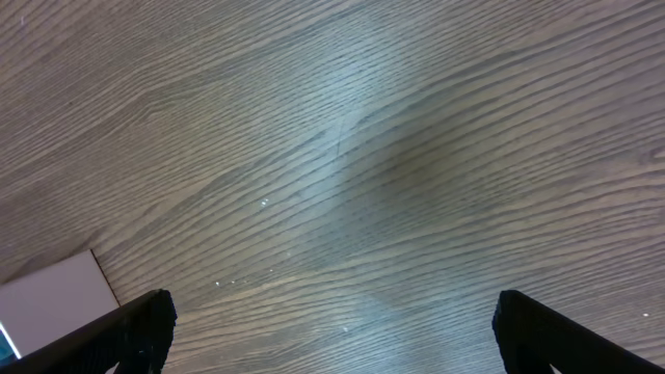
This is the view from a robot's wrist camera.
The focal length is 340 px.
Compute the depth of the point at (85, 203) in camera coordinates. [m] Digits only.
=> 0.363
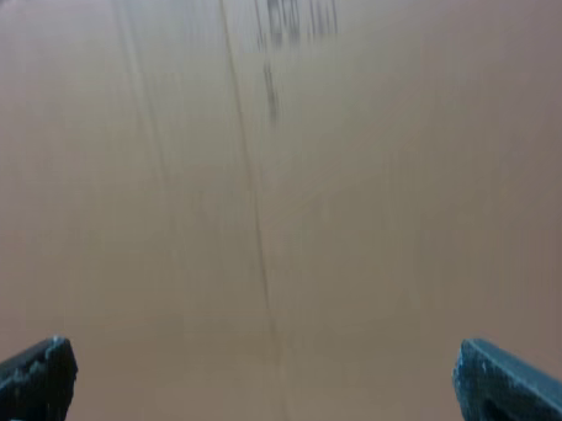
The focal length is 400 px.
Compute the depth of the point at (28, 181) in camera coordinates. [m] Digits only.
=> 0.620
